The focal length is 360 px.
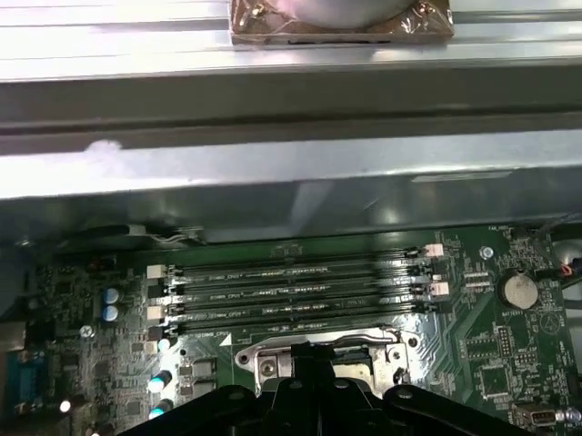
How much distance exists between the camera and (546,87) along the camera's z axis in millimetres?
64

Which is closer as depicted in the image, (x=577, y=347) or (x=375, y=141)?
(x=375, y=141)

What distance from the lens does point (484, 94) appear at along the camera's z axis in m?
0.062

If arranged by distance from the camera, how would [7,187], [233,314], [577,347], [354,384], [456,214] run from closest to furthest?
1. [7,187]
2. [354,384]
3. [456,214]
4. [233,314]
5. [577,347]

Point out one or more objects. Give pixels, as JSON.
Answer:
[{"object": "case wall", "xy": [291, 201]}]

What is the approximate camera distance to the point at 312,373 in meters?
0.126

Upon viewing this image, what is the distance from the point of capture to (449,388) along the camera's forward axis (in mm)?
203

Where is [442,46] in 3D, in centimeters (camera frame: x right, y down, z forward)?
(4.7, -5.4, 11.0)

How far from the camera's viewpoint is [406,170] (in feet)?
0.199

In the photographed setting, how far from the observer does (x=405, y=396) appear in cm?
11.0

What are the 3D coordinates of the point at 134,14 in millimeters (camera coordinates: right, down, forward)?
(-108, -143, 244)

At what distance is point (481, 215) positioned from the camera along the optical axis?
0.188m

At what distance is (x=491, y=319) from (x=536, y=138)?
0.181m

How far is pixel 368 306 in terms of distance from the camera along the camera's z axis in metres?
0.205

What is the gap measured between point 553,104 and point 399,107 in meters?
0.029

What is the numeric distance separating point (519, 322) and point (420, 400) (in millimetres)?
143

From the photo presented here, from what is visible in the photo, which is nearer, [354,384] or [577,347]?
[354,384]

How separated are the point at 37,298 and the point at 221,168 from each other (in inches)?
7.53
